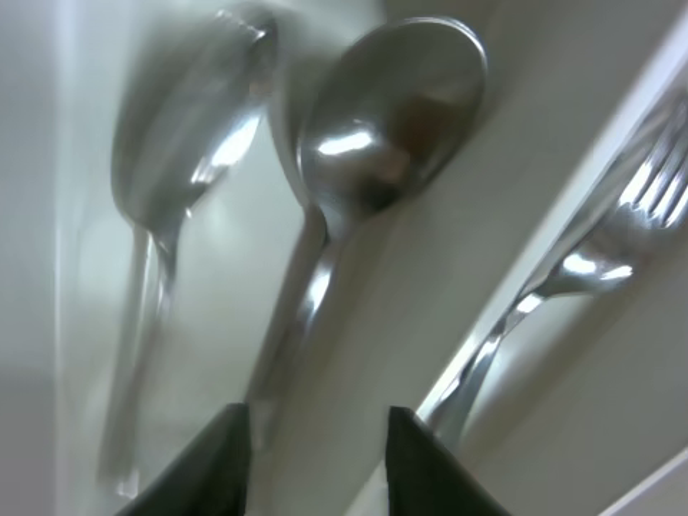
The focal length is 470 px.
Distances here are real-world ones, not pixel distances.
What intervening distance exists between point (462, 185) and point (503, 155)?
1.4 cm

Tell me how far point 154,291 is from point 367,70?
0.336 ft

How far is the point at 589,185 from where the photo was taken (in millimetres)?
100

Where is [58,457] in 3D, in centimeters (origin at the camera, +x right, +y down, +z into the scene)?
(-8.7, 6.1, 13.5)

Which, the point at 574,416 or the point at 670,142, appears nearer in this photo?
the point at 670,142

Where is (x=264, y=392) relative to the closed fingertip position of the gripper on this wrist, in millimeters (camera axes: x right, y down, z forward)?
(-26, 20, 94)

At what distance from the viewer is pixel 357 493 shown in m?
0.163

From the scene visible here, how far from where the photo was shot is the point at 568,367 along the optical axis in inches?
7.90

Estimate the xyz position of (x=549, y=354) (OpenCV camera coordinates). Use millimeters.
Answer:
(85, 40, 199)

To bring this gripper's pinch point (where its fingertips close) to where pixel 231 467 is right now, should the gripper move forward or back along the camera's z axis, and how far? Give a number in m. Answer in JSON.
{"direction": "back", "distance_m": 0.019}

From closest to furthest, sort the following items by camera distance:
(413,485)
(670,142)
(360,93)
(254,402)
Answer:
(413,485)
(360,93)
(670,142)
(254,402)

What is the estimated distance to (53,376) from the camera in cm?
11.6

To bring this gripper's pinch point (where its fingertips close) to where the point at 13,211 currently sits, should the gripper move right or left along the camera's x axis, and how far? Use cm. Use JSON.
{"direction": "left", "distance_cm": 5.9}

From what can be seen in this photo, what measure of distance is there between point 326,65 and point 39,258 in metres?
0.084

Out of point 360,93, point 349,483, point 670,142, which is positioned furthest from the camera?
point 349,483

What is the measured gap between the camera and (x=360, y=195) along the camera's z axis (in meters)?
0.141

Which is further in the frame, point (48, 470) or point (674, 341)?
point (674, 341)

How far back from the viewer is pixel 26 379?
114 millimetres

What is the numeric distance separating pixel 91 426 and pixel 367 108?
0.151 meters

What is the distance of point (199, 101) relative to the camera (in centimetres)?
12.2

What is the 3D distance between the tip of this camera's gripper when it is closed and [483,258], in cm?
5.7

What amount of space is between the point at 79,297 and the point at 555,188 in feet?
0.410

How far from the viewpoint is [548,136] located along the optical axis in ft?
0.341

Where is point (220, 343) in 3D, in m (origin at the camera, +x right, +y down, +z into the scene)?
(-0.047, 0.032, 0.174)

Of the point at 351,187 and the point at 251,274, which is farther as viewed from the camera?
the point at 251,274

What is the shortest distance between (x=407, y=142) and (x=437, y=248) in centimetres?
3.1

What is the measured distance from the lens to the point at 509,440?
0.740ft
